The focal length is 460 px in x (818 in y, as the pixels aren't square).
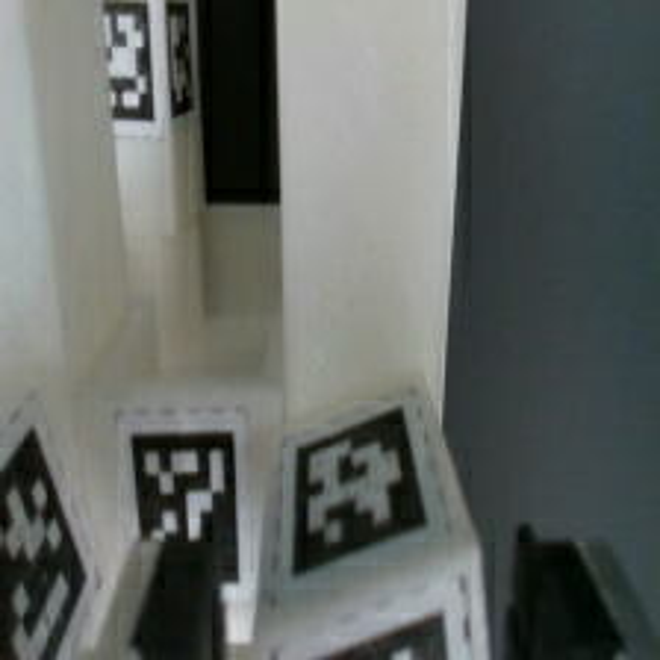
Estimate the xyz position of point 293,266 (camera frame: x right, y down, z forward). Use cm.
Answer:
(-0.8, -0.6, 8.5)

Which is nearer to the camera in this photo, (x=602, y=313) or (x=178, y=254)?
(x=178, y=254)

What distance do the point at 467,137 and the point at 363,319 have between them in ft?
0.369

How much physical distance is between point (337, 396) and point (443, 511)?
28 mm

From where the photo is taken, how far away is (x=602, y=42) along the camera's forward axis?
17.7 cm

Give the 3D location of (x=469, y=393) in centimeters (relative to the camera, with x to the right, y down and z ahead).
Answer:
(5.9, 1.7, 20.2)

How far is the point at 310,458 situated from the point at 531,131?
13.9 centimetres

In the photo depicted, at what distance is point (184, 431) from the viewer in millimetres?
92

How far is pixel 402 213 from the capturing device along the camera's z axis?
8.4cm

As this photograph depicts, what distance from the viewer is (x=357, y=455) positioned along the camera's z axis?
82mm

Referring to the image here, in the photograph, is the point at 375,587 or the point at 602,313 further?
the point at 602,313

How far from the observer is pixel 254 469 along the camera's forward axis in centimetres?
9.4

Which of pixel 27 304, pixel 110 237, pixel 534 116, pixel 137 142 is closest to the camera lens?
pixel 27 304

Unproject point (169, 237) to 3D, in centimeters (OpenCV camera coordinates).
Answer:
(-5.5, -1.6, 15.6)

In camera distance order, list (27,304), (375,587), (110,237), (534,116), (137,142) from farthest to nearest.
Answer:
(534,116)
(137,142)
(110,237)
(27,304)
(375,587)

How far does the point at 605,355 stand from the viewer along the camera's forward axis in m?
0.201

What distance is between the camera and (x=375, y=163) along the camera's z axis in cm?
8.2

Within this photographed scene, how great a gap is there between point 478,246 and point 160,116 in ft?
0.403

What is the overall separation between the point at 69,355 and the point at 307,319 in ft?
0.149

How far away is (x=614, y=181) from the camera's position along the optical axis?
7.37 inches

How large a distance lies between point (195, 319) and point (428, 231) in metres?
0.116

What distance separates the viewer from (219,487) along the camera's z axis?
9.5cm

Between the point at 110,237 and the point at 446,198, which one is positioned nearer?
the point at 446,198
